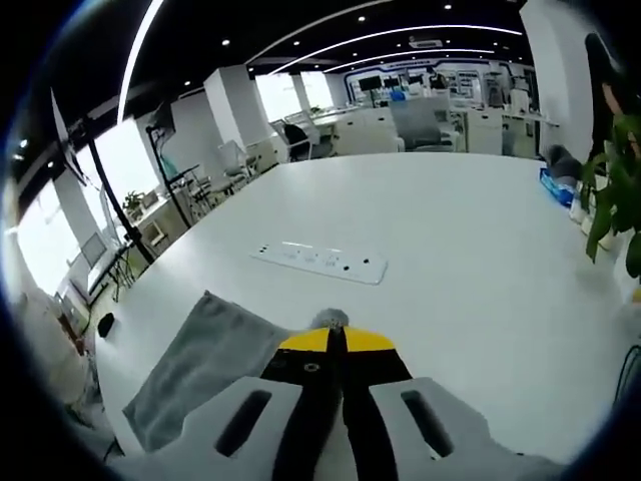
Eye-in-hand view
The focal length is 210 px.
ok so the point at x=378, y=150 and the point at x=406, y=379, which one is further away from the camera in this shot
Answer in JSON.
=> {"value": "point at x=378, y=150"}
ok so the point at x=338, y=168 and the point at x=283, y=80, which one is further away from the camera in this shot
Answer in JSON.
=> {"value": "point at x=283, y=80"}
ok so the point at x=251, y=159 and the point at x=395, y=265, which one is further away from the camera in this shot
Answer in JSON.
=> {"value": "point at x=251, y=159"}
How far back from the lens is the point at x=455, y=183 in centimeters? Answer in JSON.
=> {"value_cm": 45.8}
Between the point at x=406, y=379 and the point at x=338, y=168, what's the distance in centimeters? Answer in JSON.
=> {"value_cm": 74.1}
